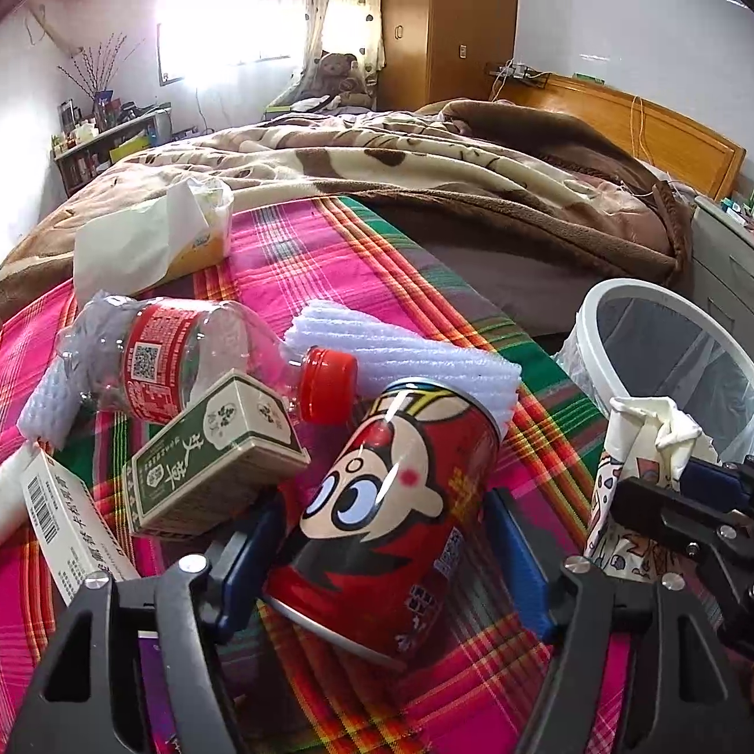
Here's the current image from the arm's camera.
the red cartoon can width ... 47 millimeters
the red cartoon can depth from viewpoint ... 90 millimeters
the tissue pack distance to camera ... 205 millimeters
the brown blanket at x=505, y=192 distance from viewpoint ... 531 millimeters
